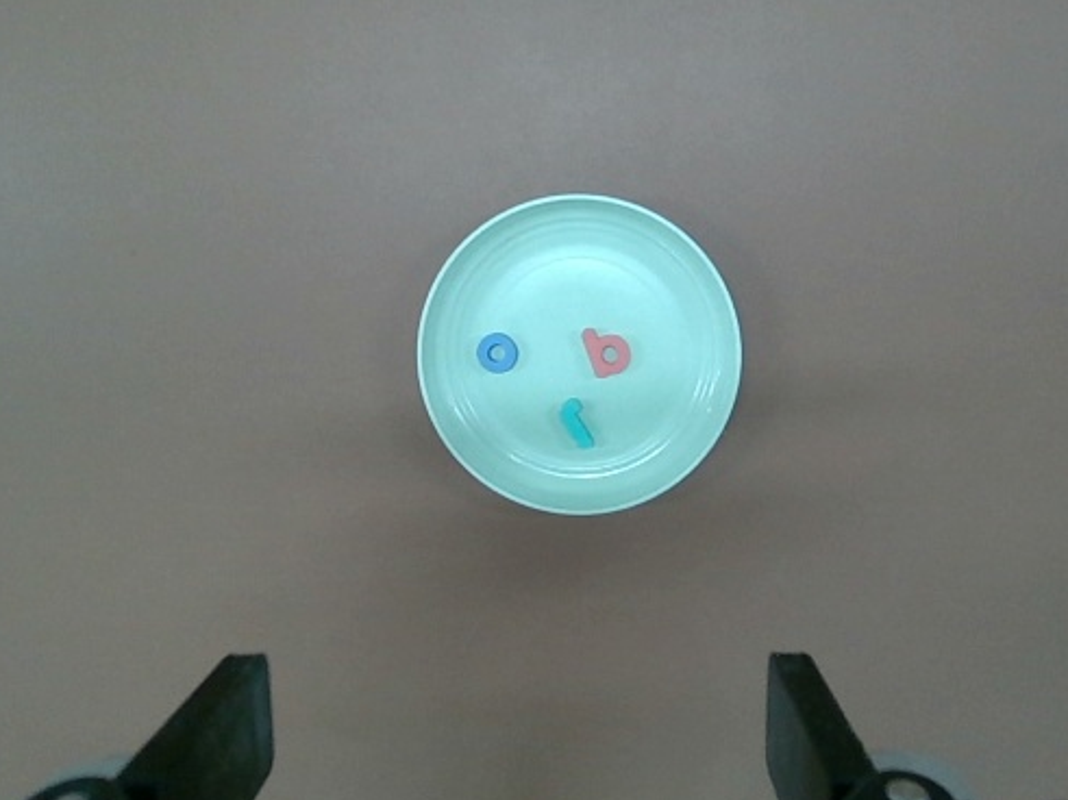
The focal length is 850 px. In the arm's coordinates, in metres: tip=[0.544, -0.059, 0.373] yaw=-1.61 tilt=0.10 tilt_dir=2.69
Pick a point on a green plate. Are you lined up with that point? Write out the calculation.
Green plate: at (579, 338)
Spot straight below the gripper: (581, 347)
Error right in the picture ≈ -0.001 m
Error up in the picture ≈ 0.006 m
Picture right, in the arm's axes = (cos(yaw), sin(yaw)) = (cos(-1.61), sin(-1.61)) = (-0.039, -0.999)
Picture up, in the arm's axes = (-sin(yaw), cos(yaw)) = (0.999, -0.039)
Move = error right · picture right + error up · picture up = -0.001 · (-0.039, -0.999) + 0.006 · (0.999, -0.039) = (0.006, 0.001) m
New position = tip + move = (0.544, -0.059) + (0.006, 0.001) = (0.550, -0.058) m
Distance to move = √(0.006² + 0.001²) = 0.006 m
Lined up (within 0.02 m)? 0.006 < 0.02, so yes
